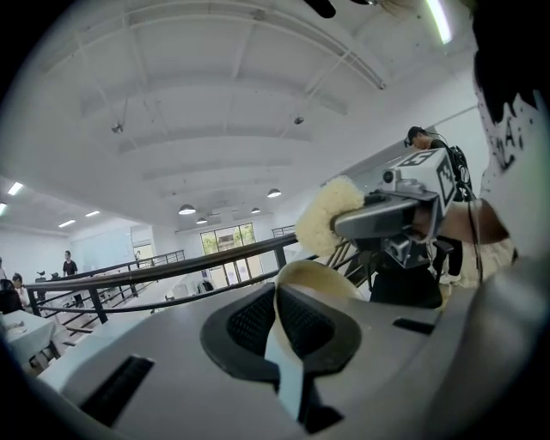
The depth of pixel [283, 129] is 3.409 metres.
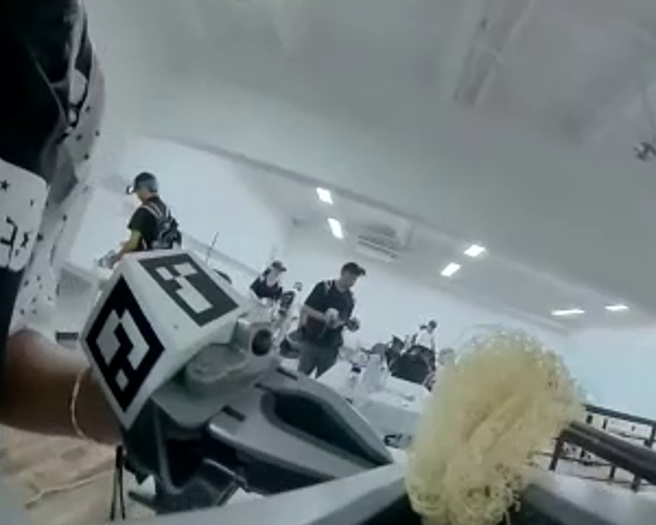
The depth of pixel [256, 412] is 0.183 metres.
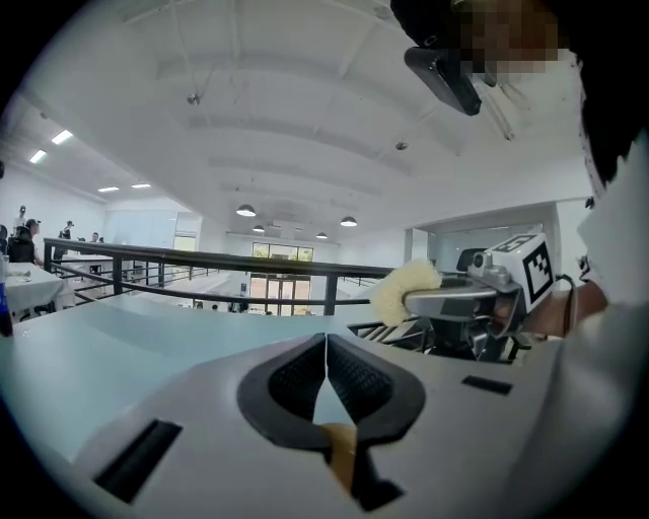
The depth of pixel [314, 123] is 2.550 metres.
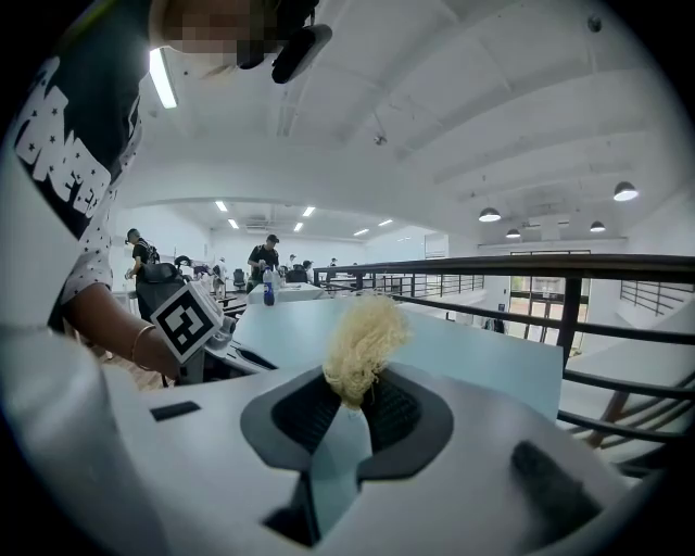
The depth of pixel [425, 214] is 4.229 metres.
